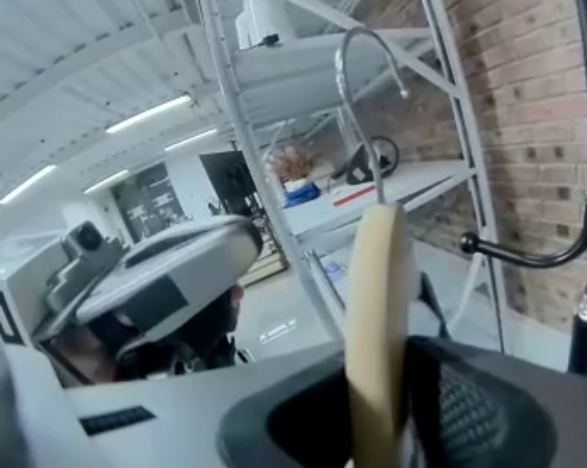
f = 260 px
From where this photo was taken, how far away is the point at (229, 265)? about 0.141m
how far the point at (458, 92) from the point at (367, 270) about 0.718m
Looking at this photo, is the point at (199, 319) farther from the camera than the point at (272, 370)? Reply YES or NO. YES
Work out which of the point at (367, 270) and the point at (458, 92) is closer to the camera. the point at (367, 270)
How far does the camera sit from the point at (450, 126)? about 0.723m
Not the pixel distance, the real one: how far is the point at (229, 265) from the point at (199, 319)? about 0.062m
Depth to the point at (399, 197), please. about 0.605m
